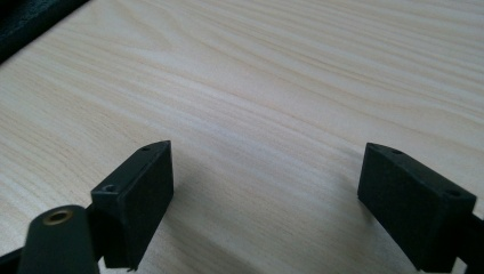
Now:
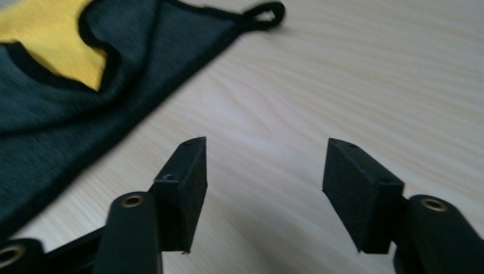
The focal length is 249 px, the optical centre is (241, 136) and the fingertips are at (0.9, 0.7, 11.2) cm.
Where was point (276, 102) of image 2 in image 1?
[180, 17]
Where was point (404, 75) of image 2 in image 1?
out of view
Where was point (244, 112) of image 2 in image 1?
[144, 28]
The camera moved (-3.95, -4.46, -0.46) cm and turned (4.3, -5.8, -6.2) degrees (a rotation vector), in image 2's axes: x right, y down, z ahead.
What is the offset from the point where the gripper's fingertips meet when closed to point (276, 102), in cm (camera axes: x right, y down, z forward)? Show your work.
In image 1: (180, 17)
Lens distortion: small
Without the rotation = (180, 17) rotated by (-4.3, 5.8, 6.2) degrees = (219, 37)
Parallax in y = 37 - 102 = -65 px
Pixels from centre = 37 - 136 = -99 px
Depth = (focal length · move down - pixels from centre · move ahead) / parallax = (249 · (-4.46) - (-99) · (-0.46)) / (-65) = (-1110.54 - 45.54) / (-65) = -1156.08 / (-65) = 17.8 cm
Right of the camera = (x - centre x) · depth / focal length = (276 - 241) · 17.8 / 249 = 2.5 cm
Down from the camera = (y - centre y) · depth / focal length = (102 - 136) · 17.8 / 249 = -2.4 cm
Offset = (right, down, depth) - fingertips = (2.5, -2.4, 17.8) - (0.9, 0.7, 11.2) = (1.6, -3.1, 6.6) cm
Between the fingers? no
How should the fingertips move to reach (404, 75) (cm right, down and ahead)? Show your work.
In image 1: out of view, so can't triangulate
Depth ≈ 18.4 cm
Right of the camera ≈ 12.2 cm
Down from the camera ≈ -4.5 cm
Offset = (right, down, depth) - fingertips = (12.2, -4.5, 18.4) - (0.9, 0.7, 11.2) = (11.3, -5.2, 7.2) cm
Between the fingers? no
